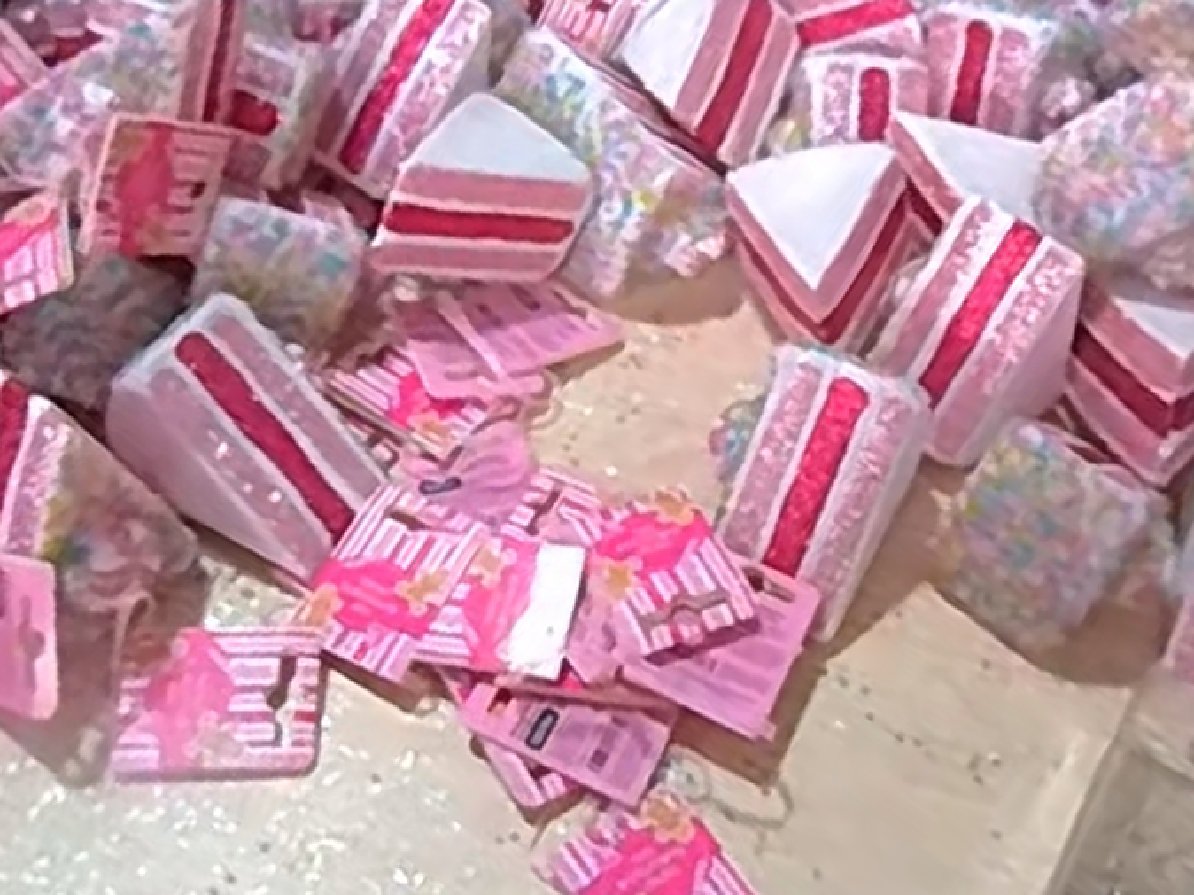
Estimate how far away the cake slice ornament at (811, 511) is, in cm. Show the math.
Opposite edges: (924, 402), (814, 635)
Physical size ≈ 8.6 cm
Size in pixels = √((924 − 814)² + (635 − 402)²) = 258 px
Focal length ≈ 1370 px
Distance from the camera = focal length × physical size / size in pixels = 1370 × 8.6 / 258 = 45.7 cm
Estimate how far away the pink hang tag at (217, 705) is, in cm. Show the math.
Opposite edges: (119, 705), (323, 705)
Physical size ≈ 6.4 cm
Size in pixels = 323 − 119 = 204 px
Distance from the camera = focal length × physical size / size in pixels = 1370 × 6.4 / 204 = 43.0 cm
